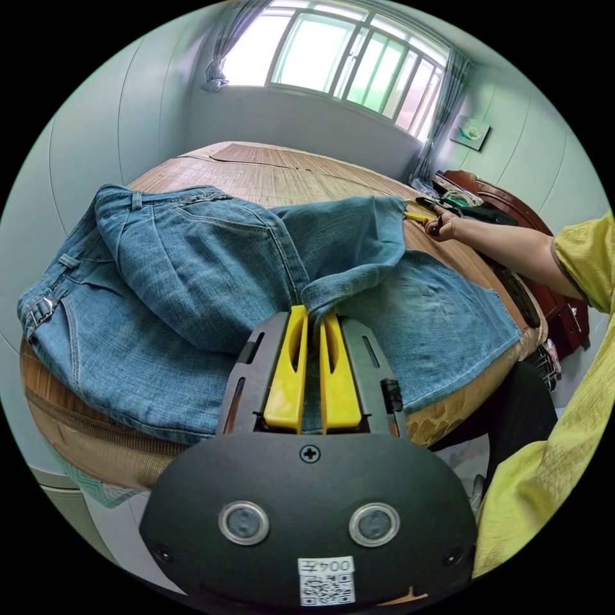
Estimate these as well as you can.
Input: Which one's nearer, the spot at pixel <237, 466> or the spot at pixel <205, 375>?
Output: The spot at pixel <237, 466>, I think.
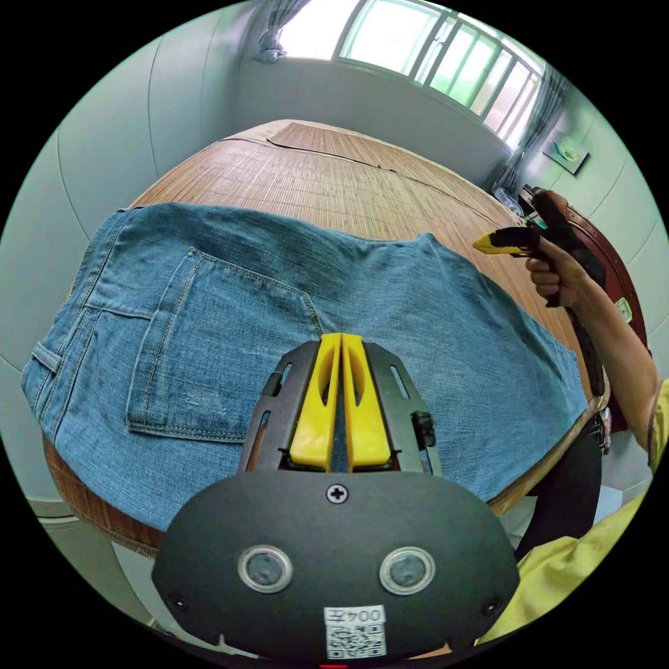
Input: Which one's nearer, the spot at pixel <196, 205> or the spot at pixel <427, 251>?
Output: The spot at pixel <196, 205>, I think.
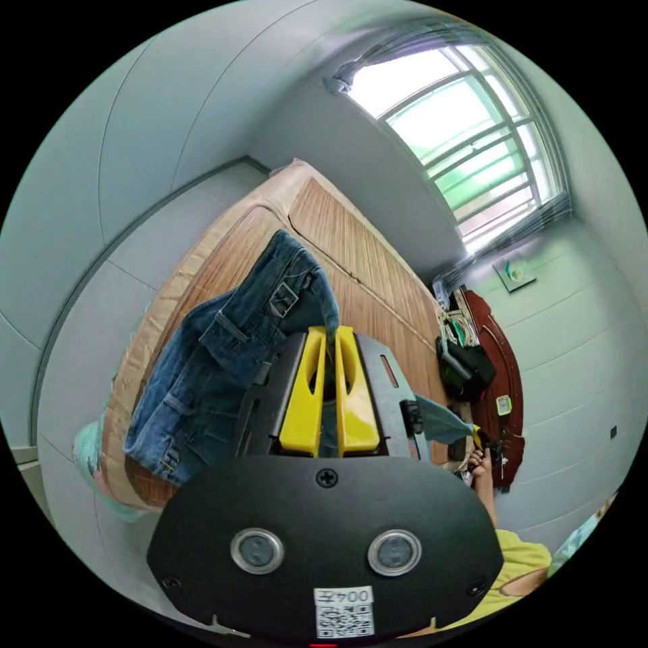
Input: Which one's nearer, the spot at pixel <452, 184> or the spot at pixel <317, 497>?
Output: The spot at pixel <317, 497>, I think.
